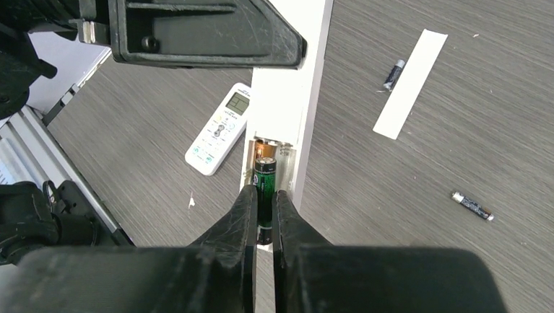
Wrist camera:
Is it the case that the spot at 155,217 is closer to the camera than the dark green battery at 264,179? no
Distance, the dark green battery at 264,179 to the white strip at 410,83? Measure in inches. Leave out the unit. 12.4
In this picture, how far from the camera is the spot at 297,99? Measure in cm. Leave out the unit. 14.2
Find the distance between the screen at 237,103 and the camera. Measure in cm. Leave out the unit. 42.2
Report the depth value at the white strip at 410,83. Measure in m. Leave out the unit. 0.386
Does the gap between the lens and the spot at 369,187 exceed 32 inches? no
